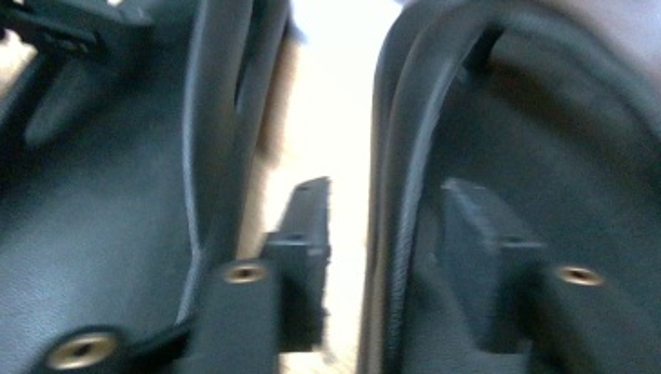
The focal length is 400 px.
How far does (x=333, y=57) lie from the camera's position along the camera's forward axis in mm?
228

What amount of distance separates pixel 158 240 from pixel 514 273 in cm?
12.2

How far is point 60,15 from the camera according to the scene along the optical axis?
11.4 centimetres

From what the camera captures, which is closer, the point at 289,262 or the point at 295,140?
the point at 289,262

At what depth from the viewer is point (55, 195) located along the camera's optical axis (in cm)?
16.4

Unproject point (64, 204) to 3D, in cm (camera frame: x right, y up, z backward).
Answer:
(-10.5, -0.7, -16.0)

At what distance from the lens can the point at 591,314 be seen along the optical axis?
6.1cm

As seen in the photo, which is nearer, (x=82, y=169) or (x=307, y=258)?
(x=307, y=258)

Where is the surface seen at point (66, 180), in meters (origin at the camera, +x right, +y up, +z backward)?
(-0.109, 0.003, -0.167)

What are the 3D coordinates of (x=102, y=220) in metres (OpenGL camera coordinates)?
(-0.087, -0.013, -0.154)

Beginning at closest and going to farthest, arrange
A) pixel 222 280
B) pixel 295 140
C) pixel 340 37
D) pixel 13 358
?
1. pixel 222 280
2. pixel 13 358
3. pixel 295 140
4. pixel 340 37

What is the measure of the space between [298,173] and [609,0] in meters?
0.228

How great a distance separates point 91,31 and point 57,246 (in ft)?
0.254

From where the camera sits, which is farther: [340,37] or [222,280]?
[340,37]

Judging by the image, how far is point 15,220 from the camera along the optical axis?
0.155 metres

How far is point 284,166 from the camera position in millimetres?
187

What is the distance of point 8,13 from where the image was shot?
4.59 inches

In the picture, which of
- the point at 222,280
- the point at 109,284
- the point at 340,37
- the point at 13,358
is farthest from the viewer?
the point at 340,37

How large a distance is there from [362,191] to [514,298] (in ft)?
0.345

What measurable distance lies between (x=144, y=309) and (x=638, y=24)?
29.5 cm

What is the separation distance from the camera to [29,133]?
173 millimetres

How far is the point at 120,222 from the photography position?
154 millimetres
